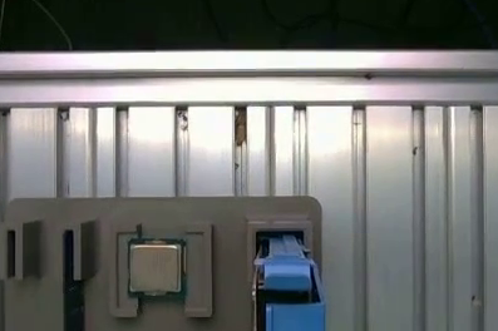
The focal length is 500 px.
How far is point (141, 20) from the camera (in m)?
1.167
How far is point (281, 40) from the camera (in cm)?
116.7
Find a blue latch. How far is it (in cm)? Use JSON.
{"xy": [291, 278], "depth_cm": 17.0}
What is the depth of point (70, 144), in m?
0.334
